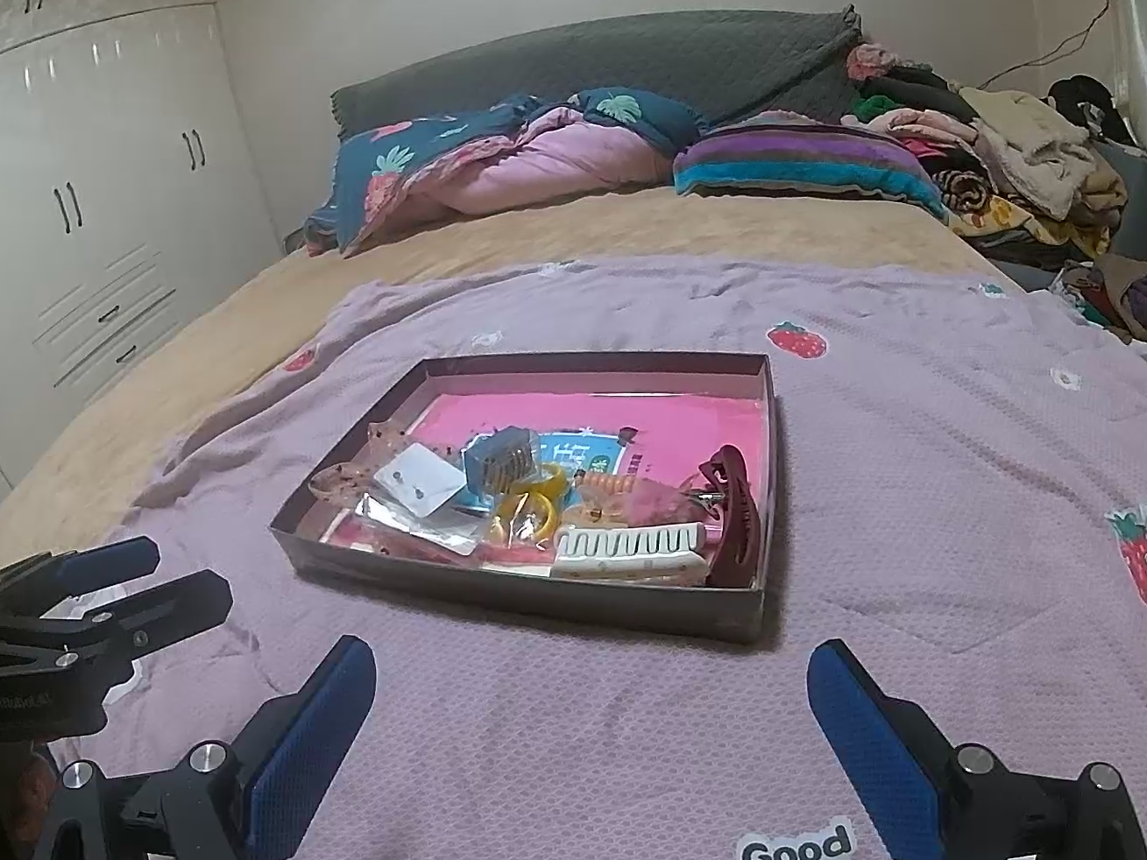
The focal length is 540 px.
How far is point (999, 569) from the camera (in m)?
0.23
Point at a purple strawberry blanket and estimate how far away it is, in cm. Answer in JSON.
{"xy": [540, 859], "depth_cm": 18.1}
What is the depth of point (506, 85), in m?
1.61
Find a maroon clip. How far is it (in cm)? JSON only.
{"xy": [734, 558], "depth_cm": 26.6}
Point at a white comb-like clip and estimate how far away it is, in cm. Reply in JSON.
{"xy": [651, 550], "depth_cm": 25.0}
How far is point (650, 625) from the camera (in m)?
0.25
